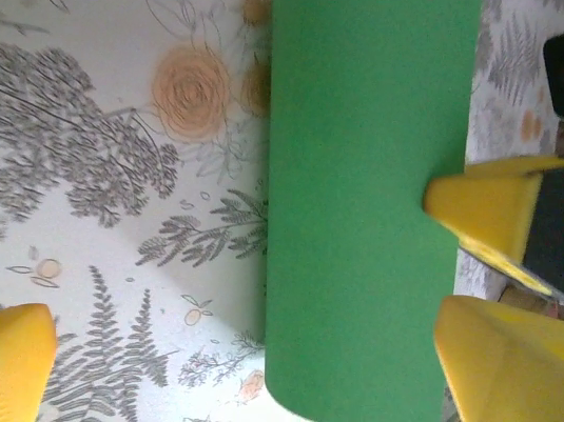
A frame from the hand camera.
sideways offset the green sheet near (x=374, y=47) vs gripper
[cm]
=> 5.1 centimeters right
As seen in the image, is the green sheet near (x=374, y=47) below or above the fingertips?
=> above
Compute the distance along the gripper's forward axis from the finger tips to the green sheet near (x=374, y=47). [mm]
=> 92 millimeters
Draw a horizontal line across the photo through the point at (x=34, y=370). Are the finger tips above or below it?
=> above
